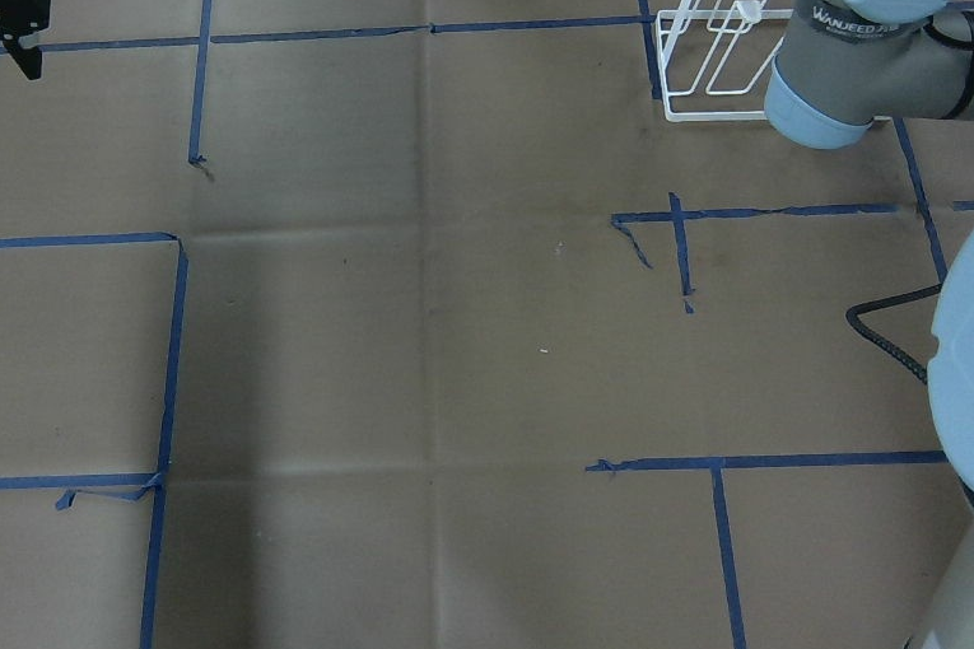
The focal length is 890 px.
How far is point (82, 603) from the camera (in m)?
0.76
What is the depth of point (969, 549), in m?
0.34
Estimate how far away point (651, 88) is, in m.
0.94
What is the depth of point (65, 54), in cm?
99.5
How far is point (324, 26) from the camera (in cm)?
99.1
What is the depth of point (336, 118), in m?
0.94
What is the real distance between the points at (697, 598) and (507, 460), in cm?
18.9
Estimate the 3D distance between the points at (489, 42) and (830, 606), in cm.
62.6
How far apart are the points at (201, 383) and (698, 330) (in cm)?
46.6
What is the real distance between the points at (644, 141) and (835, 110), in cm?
30.2
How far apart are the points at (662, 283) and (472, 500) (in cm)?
27.3
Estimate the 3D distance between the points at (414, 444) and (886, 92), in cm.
46.8
